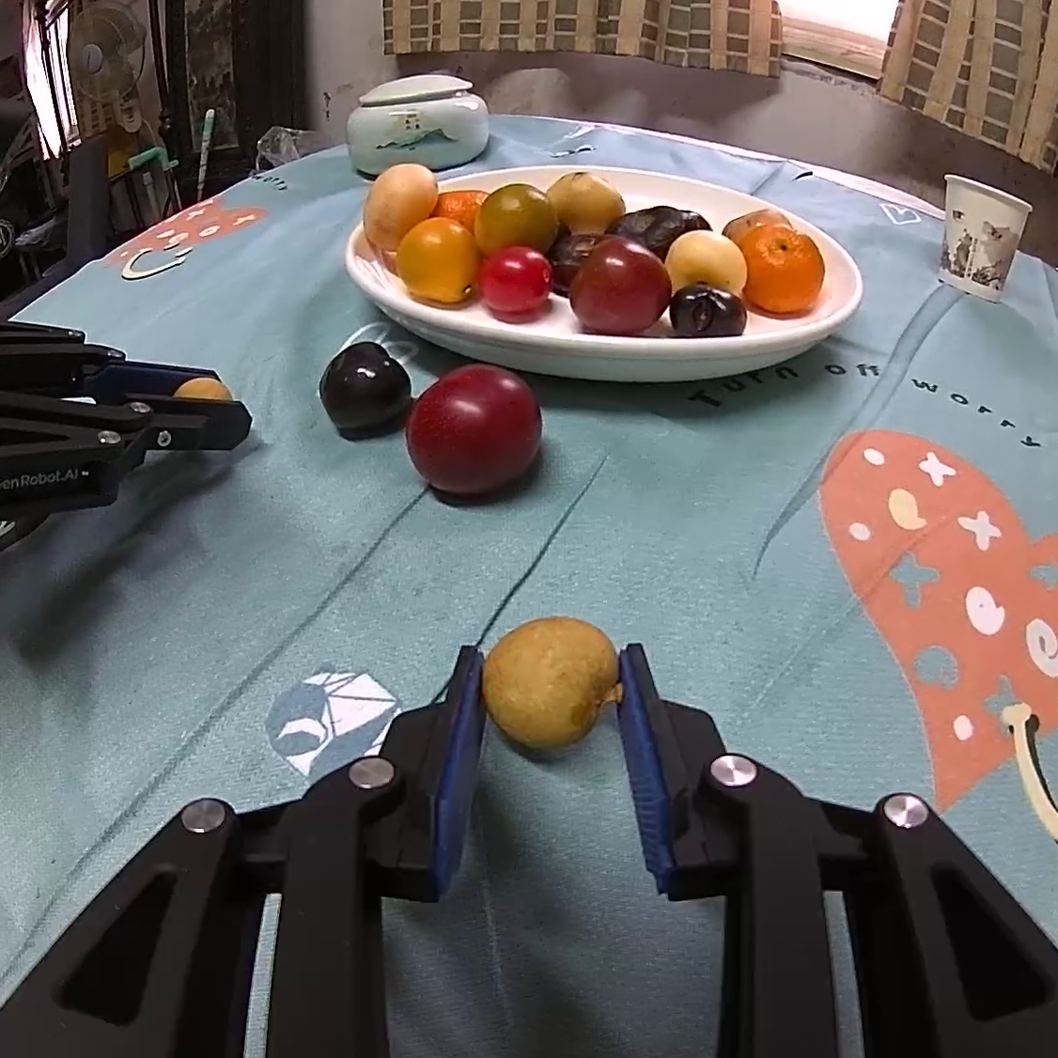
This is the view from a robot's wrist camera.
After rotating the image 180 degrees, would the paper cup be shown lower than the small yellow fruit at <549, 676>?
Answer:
yes
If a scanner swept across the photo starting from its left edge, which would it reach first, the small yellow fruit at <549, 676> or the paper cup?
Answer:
the small yellow fruit
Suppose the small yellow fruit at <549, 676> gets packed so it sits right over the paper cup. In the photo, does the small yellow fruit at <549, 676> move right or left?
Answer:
right
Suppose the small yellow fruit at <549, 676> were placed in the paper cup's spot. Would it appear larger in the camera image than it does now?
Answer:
no
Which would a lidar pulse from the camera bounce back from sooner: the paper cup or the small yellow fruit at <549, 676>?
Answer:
the small yellow fruit
